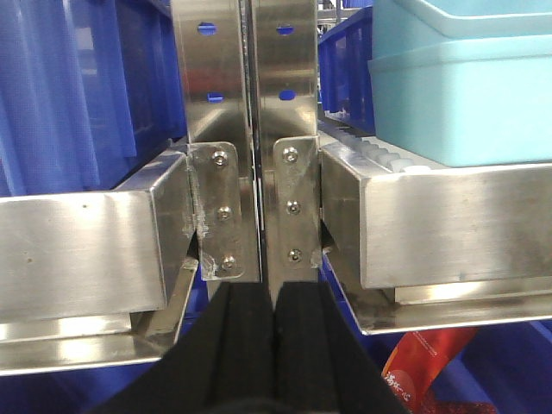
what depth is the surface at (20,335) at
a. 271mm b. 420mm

a.

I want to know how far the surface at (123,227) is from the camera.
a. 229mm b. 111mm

a.

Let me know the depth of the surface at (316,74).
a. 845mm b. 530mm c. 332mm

c.

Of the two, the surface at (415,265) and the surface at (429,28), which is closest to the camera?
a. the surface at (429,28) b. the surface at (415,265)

b.

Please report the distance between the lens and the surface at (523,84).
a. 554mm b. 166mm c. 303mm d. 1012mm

c.

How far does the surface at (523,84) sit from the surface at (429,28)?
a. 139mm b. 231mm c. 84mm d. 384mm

c.

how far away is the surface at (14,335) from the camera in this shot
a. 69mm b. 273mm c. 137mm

b.

